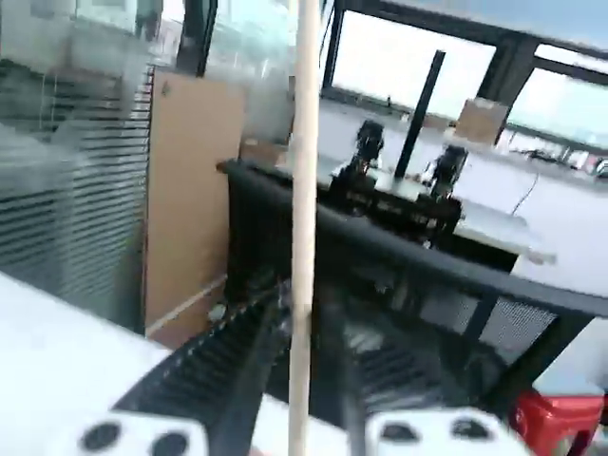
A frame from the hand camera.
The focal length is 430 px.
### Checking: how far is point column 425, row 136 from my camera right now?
76 inches

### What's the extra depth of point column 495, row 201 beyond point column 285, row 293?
70 inches

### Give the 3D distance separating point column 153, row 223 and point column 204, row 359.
43 inches

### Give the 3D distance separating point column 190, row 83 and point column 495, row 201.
55 inches

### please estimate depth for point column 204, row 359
4 inches

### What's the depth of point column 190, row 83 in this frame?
45 inches

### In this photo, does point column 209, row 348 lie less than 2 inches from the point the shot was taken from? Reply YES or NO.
NO

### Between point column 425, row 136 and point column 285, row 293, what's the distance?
75 inches

